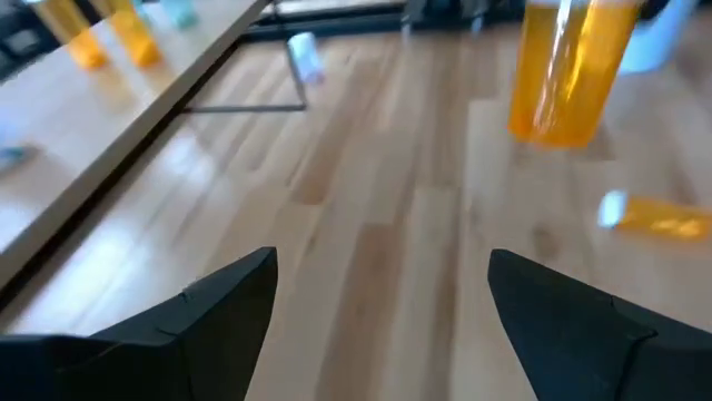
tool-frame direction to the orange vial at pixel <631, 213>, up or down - Down
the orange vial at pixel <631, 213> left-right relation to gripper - Right
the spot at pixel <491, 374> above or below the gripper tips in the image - Below
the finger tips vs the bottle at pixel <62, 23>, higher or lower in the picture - Lower
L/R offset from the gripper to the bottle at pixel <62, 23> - Left 9.9 inches
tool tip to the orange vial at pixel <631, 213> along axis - 6.2 inches
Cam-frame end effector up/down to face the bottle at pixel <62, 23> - Up
